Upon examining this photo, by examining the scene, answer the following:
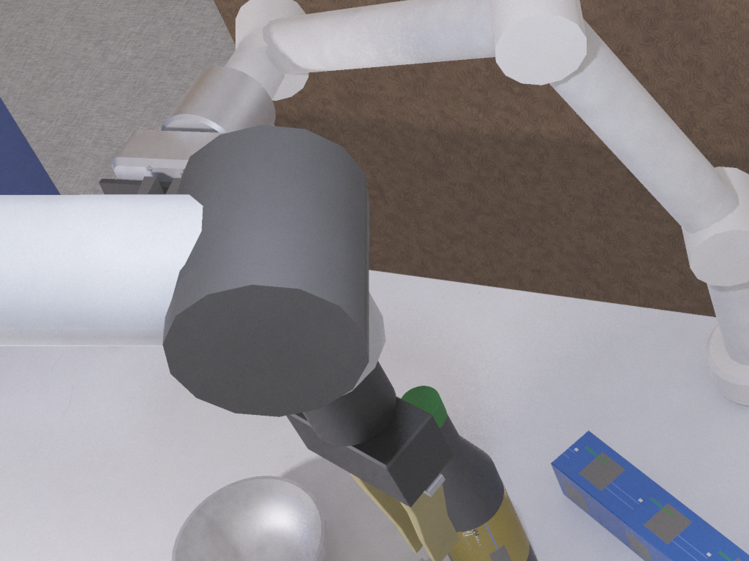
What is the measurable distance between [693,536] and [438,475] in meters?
0.36

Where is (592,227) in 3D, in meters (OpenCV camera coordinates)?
(0.244, -0.059, 2.188)

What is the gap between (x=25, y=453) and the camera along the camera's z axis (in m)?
1.76

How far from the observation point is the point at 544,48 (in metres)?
1.27

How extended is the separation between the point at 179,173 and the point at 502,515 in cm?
35.9

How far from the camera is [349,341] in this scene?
3.258 ft

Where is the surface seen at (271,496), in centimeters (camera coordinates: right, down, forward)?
(-8.4, 17.7, 160.4)

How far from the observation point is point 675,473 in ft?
5.02

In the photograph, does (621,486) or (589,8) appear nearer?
(621,486)

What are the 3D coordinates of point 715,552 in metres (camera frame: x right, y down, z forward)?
(0.247, 0.198, 1.421)

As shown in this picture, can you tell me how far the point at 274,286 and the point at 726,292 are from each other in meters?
0.60

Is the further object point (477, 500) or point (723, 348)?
point (723, 348)

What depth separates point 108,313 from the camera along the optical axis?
1007mm

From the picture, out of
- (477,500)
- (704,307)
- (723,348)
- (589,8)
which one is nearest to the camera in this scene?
(477,500)

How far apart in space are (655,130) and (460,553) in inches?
13.47

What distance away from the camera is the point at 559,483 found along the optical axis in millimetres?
1537

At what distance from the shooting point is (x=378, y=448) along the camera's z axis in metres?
1.11

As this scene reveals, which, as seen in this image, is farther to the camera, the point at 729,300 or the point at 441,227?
the point at 441,227

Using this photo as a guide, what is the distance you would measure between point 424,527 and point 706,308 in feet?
3.60

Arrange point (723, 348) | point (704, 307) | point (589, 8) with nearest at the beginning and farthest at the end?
1. point (723, 348)
2. point (589, 8)
3. point (704, 307)

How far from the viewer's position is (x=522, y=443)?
159.5 centimetres

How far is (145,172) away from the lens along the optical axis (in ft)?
4.98

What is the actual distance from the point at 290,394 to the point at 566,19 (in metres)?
0.36
